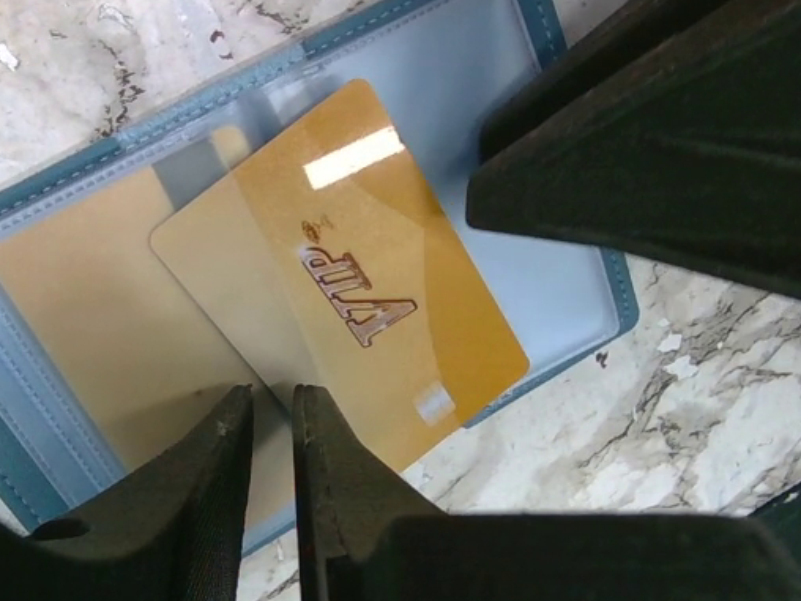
Quick one: in the image, is the blue card holder at (450,44) right of the gold card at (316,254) or left of it?
=> right
In the robot's view, is the gold card wider than 7 centimetres? Write 1 for yes and 0 for no.
=> 0
If the blue card holder at (450,44) were slid to the gold card, which way would it move in the image, down or up?
=> down
